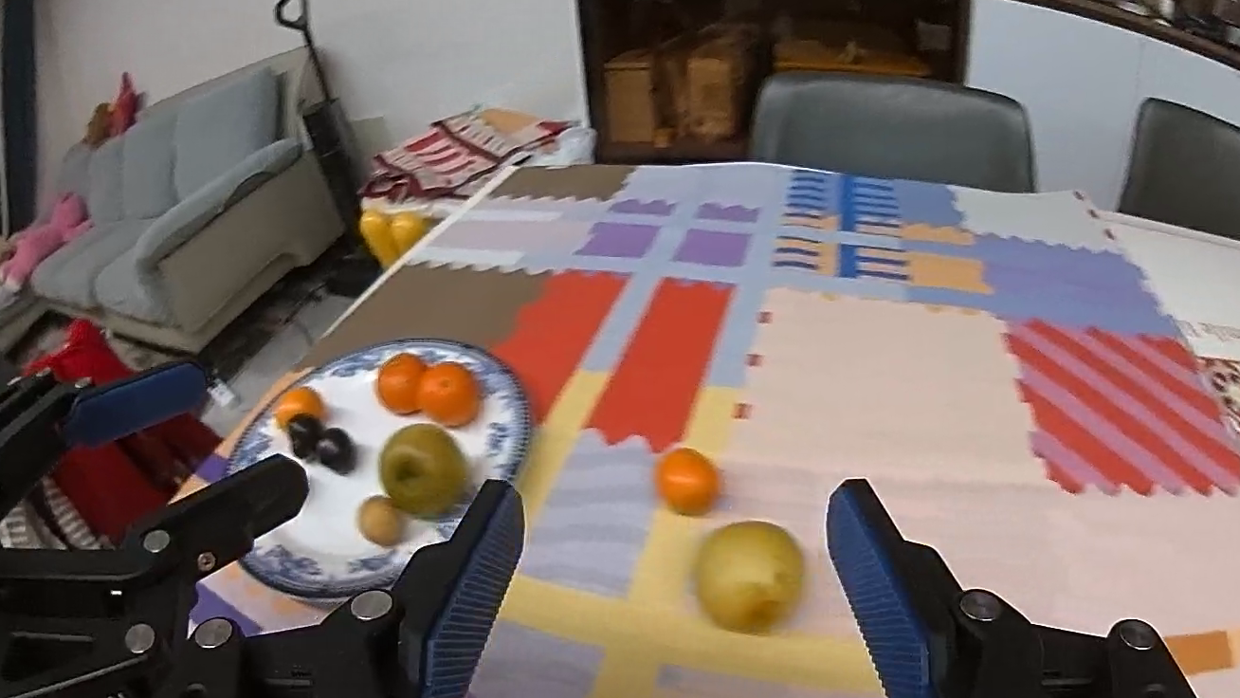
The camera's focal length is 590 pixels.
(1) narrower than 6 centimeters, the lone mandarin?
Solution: Yes.
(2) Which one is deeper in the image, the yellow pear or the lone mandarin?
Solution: The lone mandarin.
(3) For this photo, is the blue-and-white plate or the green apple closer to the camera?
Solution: The green apple.
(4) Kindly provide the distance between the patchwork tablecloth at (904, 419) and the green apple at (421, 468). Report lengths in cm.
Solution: 27.8 centimeters.
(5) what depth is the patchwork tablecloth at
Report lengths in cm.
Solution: 33.8 centimeters.
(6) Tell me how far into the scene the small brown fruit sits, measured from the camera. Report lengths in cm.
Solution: 26.7 centimeters.
